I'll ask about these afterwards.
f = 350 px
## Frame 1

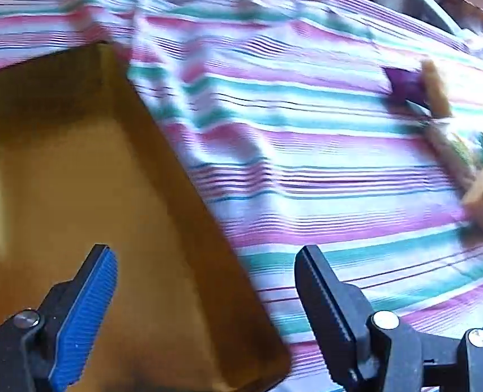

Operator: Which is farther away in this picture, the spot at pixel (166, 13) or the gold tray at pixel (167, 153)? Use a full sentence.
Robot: Between the spot at pixel (166, 13) and the gold tray at pixel (167, 153), the one lying at greater depth is the spot at pixel (166, 13).
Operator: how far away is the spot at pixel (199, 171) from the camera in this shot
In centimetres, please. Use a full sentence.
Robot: In camera coordinates, the spot at pixel (199, 171) has a depth of 26.6 centimeters.
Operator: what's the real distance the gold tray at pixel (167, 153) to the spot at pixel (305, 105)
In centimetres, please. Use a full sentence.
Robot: The actual distance between the gold tray at pixel (167, 153) and the spot at pixel (305, 105) is close to 17.7 centimeters.
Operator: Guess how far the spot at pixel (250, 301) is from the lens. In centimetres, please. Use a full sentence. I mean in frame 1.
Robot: The image puts the spot at pixel (250, 301) at a depth of 18.0 centimeters.
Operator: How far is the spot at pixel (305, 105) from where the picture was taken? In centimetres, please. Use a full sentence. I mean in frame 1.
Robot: The distance from the camera to the spot at pixel (305, 105) is 33.7 centimeters.
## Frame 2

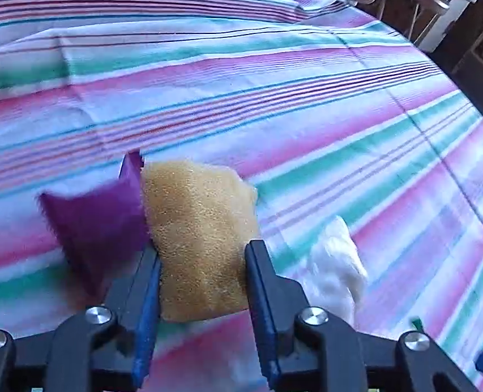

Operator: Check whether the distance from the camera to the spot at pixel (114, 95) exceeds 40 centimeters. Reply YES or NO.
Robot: NO.
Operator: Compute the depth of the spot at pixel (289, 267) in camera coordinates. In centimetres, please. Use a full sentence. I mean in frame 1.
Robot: In camera coordinates, the spot at pixel (289, 267) has a depth of 23.4 centimeters.
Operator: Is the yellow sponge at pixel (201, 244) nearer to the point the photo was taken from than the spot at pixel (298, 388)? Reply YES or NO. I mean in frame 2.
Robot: NO.
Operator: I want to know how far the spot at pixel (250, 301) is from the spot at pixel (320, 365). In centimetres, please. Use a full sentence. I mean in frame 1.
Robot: The distance separating the spot at pixel (250, 301) and the spot at pixel (320, 365) is roughly 7.7 centimeters.
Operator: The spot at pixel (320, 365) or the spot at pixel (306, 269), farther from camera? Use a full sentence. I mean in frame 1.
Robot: Of the pair the spot at pixel (320, 365) and the spot at pixel (306, 269), the one farther out is the spot at pixel (320, 365).
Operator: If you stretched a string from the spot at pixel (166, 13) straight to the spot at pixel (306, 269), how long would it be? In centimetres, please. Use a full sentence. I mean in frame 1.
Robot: distance from the spot at pixel (166, 13) to the spot at pixel (306, 269) is roughly 37.3 centimeters
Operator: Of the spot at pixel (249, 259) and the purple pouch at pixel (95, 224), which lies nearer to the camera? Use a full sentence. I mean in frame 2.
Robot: Between the spot at pixel (249, 259) and the purple pouch at pixel (95, 224), the one closer to the camera is the spot at pixel (249, 259).
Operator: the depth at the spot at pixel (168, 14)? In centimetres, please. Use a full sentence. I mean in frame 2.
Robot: Relative to the camera, the spot at pixel (168, 14) sits at a depth of 28.4 centimeters.
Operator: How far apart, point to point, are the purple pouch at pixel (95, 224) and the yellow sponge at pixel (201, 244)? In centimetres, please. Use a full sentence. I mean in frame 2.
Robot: The distance separating the purple pouch at pixel (95, 224) and the yellow sponge at pixel (201, 244) is roughly 6.2 centimeters.
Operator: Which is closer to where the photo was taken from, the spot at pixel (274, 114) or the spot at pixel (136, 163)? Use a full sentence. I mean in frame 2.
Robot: Between the spot at pixel (274, 114) and the spot at pixel (136, 163), the one that comes first in depth is the spot at pixel (136, 163).
